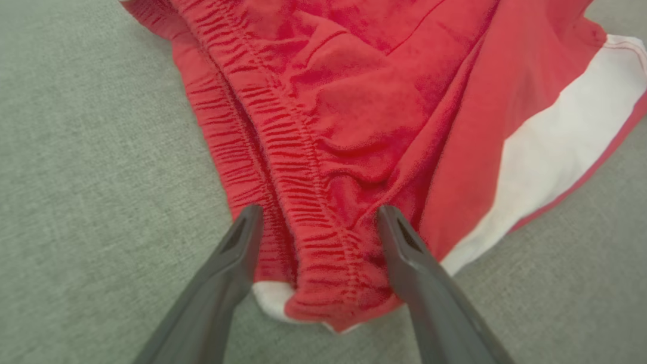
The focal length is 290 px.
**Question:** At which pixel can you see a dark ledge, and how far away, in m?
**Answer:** There isn't a dark ledge in this view.

**Question:** How distant is the garment near x=346, y=98 from the surface at x=159, y=80? Round it. Reply in plain English.
**Answer:** Approximately 0.09 metres.

